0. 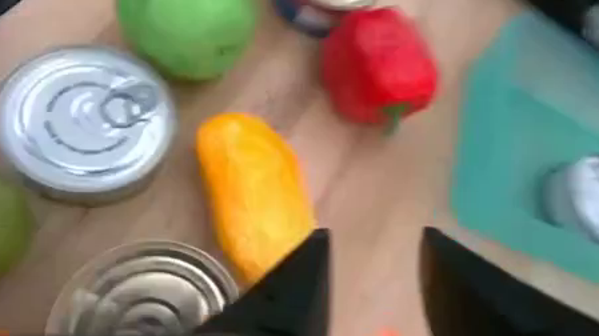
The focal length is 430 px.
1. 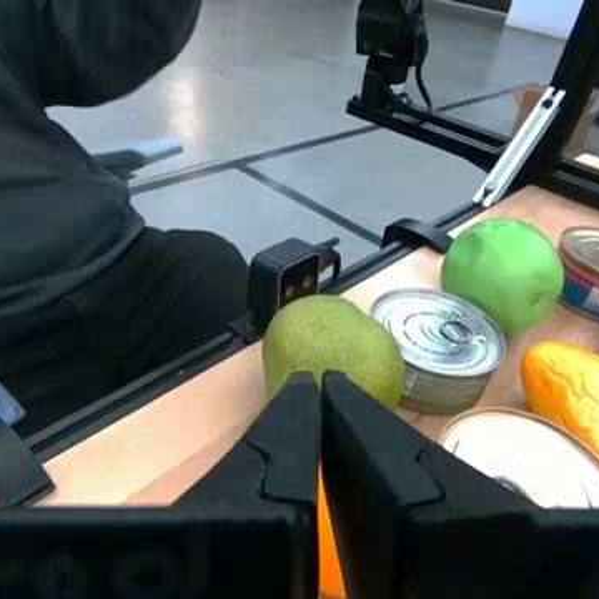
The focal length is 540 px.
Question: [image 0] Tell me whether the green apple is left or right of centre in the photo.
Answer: left

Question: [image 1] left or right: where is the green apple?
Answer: right

